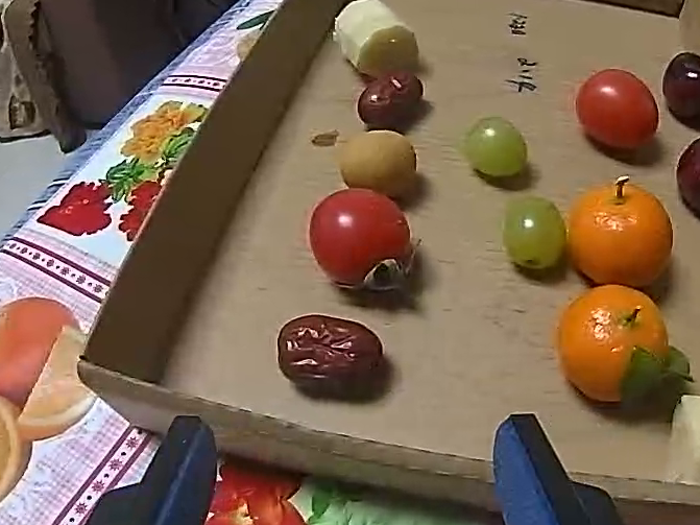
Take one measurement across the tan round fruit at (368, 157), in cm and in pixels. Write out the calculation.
Actual size ≈ 3.1 cm
Endpoints: (335, 148), (416, 172)
Size in pixels = √((416 - 335)² + (172 - 148)²) = 84 px
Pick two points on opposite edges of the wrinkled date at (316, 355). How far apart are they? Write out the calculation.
Actual size ≈ 3.4 cm
Endpoints: (276, 352), (388, 363)
Size in pixels = √((388 - 276)² + (363 - 352)²) = 113 px
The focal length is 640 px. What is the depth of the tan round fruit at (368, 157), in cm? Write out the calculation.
Distance = focal length × actual size / size in pixels = 640 × 3.1 / 84 = 23.6 cm
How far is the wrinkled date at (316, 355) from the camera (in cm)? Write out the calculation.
Distance = focal length × actual size / size in pixels = 640 × 3.4 / 113 = 19.3 cm
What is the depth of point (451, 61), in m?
0.30
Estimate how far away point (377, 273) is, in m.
0.20
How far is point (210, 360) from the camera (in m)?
0.21
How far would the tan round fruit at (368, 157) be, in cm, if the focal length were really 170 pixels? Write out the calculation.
Distance = focal length × actual size / size in pixels = 170 × 3.1 / 84 = 6.3 cm
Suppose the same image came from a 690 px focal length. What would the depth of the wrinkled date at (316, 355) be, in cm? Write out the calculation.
Distance = focal length × actual size / size in pixels = 690 × 3.4 / 113 = 20.8 cm
